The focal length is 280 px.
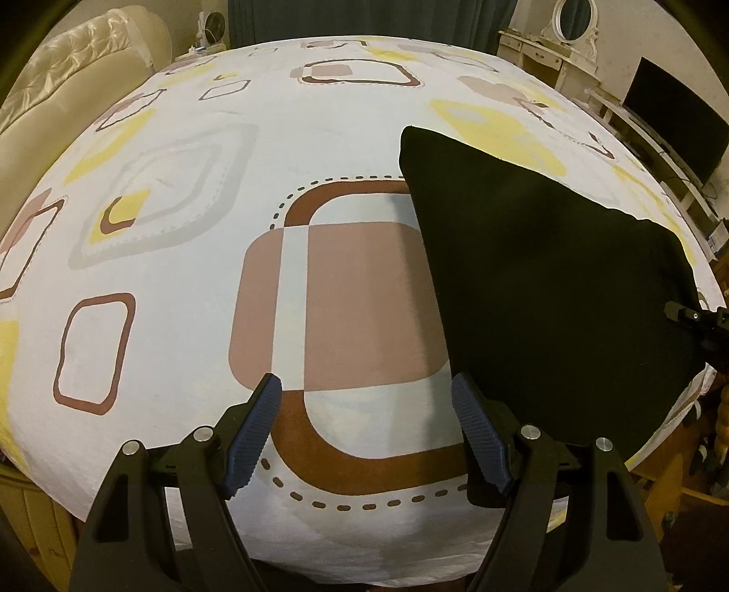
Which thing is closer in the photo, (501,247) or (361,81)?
(501,247)

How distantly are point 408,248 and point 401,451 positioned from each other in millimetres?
128

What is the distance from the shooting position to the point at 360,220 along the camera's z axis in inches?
7.80

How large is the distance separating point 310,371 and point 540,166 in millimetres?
365

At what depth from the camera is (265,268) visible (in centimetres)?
17.3

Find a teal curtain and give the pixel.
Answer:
[364, 17]

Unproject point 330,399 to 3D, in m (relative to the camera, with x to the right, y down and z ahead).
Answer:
(-0.019, 0.048, 0.136)

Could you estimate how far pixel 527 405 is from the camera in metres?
0.115

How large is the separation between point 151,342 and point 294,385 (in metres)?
0.104

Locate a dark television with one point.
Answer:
(674, 122)

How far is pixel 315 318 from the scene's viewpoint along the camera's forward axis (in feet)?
0.517

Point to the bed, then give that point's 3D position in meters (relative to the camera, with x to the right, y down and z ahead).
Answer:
(191, 254), at (-0.131, -0.038, 0.177)

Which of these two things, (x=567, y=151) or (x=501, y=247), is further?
(x=567, y=151)

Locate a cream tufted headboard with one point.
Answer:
(68, 82)

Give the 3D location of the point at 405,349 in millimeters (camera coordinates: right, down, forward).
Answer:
(21, 24, 152)

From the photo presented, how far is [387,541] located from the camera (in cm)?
10.1

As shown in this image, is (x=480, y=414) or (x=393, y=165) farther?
(x=393, y=165)

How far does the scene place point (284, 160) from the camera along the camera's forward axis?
23.8 cm

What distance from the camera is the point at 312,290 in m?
0.167

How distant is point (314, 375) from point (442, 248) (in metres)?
0.101

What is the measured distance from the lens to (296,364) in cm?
14.4

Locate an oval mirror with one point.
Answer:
(571,17)
